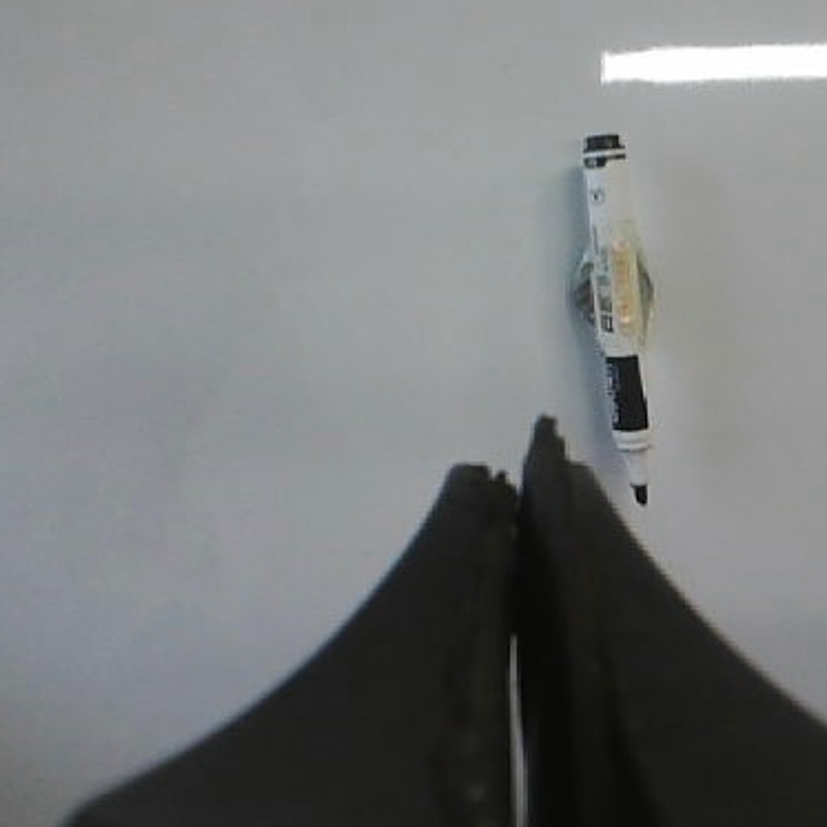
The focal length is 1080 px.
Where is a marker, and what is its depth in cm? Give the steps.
Pixel: (615, 253)
Edges: (596, 135), (646, 502)
Size in the image = √((646 - 596)² + (502 - 135)²) = 370 px
Physical size ≈ 13.9 cm
Distance = focal length × physical size / size in the image = 1080 × 13.9 / 370 = 40.6 cm
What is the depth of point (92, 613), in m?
0.420
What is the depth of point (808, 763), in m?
0.066
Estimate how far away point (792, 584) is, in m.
0.423
